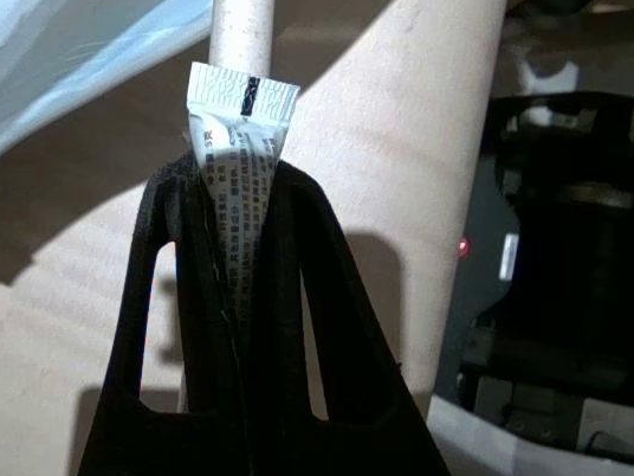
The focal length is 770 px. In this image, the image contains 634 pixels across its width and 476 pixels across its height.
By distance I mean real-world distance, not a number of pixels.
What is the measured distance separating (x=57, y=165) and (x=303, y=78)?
7.9 centimetres

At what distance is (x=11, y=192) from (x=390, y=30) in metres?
0.124

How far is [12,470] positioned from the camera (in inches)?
8.67

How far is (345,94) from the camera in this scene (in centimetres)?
23.3

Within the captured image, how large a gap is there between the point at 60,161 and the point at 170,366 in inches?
2.76

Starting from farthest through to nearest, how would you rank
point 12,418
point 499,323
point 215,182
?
point 499,323 > point 12,418 > point 215,182

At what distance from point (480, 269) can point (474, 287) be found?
0.057 feet

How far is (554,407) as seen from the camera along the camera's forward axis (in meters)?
0.786

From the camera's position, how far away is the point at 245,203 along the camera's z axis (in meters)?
0.107

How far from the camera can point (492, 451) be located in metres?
0.740

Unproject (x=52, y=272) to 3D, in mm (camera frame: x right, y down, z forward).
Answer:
(-80, 11, 223)

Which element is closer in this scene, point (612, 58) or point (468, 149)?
point (468, 149)

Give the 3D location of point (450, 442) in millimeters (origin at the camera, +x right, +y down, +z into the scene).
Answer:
(115, 185, 743)

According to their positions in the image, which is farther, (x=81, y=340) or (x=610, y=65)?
(x=610, y=65)

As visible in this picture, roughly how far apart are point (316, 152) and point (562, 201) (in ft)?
2.026

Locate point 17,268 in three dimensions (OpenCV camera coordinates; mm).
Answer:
(-91, 9, 222)

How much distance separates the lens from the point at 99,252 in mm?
224

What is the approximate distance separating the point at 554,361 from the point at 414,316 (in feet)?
2.008

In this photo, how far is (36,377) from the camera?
0.222 metres

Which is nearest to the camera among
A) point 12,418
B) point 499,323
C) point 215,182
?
point 215,182

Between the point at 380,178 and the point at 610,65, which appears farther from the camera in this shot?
the point at 610,65

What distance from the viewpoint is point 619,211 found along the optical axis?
80.5 cm

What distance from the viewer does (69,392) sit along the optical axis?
0.730 ft
